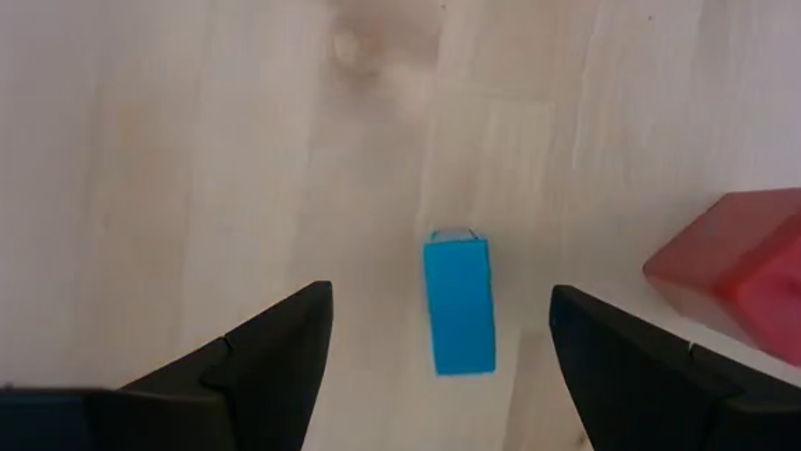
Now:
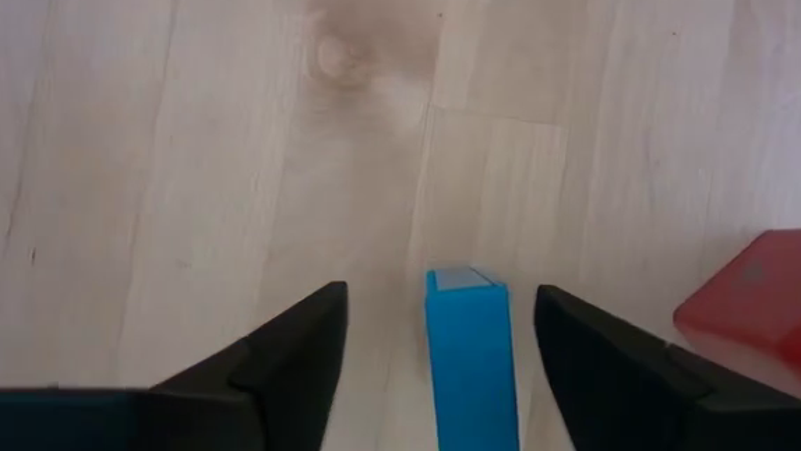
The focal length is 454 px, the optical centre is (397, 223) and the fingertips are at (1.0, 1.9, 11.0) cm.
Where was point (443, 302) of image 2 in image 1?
[434, 253]
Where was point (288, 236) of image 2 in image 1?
[313, 207]
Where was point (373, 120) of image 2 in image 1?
[384, 104]
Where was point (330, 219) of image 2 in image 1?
[348, 191]
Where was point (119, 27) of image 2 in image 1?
[165, 26]
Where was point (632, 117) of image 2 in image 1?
[612, 96]
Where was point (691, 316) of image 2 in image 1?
[658, 268]
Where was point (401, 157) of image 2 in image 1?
[409, 135]
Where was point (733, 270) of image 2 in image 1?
[696, 228]
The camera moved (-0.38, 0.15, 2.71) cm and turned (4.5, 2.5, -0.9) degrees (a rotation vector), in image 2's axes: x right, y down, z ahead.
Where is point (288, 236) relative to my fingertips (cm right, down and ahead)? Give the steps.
Match in image 1: (313, 207)
Lens distortion: small
With the camera's turn undone = (313, 207) rotated by (-4.5, -2.5, 0.9) degrees = (292, 241)
Disparity in y = 241 − 236 = 5 px, too small to triangulate
Depth ≈ 15.2 cm
Right of the camera = (x − centre x) × depth / focal length = (288 − 397) × 15.2 / 454 = -3.6 cm
Down from the camera = (y − centre y) × depth / focal length = (236 − 223) × 15.2 / 454 = 0.4 cm
Offset = (right, down, depth) − fingertips = (-3.6, 0.4, 15.2) − (1.0, 1.9, 11.0) = (-4.6, -1.5, 4.2) cm
Between the fingers? no
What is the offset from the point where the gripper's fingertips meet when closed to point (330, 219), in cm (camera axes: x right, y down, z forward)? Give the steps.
Match in image 1: (348, 191)
Lens distortion: small
With the camera's turn undone = (348, 191) rotated by (-4.5, -2.5, 0.9) degrees = (328, 226)
Disparity in y = 226 − 219 = 7 px, too small to triangulate
Depth ≈ 15.1 cm
Right of the camera = (x − centre x) × depth / focal length = (330 − 397) × 15.1 / 454 = -2.2 cm
Down from the camera = (y − centre y) × depth / focal length = (219 − 223) × 15.1 / 454 = -0.1 cm
Offset = (right, down, depth) − fingertips = (-2.2, -0.1, 15.1) − (1.0, 1.9, 11.0) = (-3.2, -2.0, 4.1) cm
Between the fingers? no
